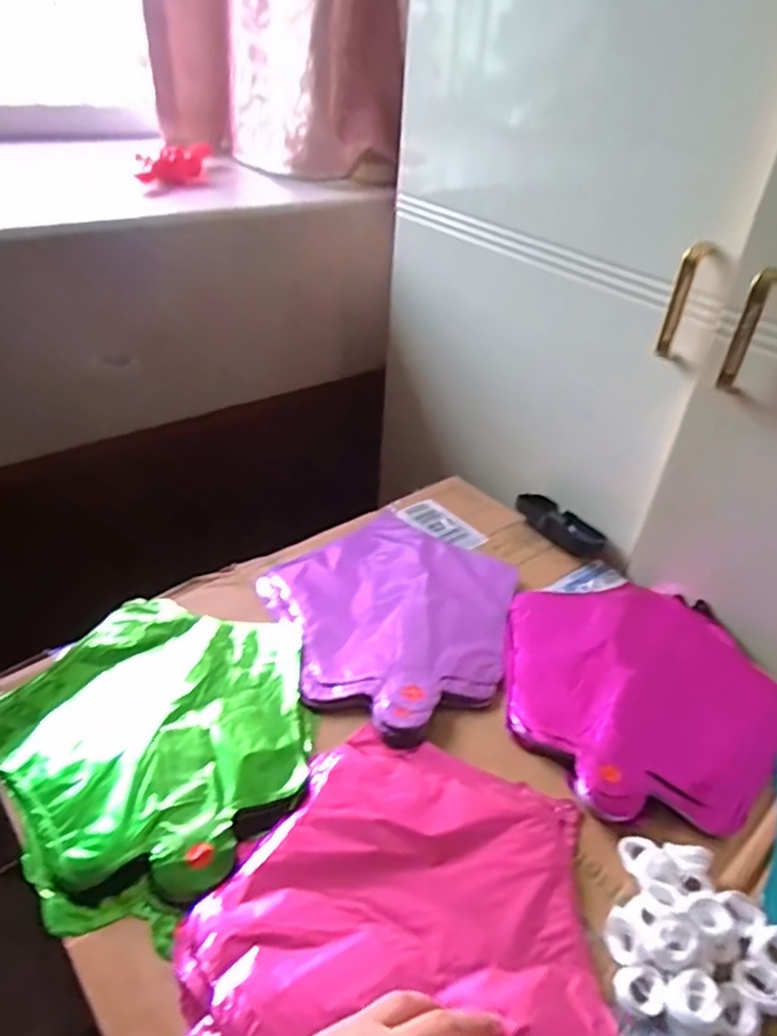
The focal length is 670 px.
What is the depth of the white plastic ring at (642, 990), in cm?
38.5
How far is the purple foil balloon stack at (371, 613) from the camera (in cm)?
62.6
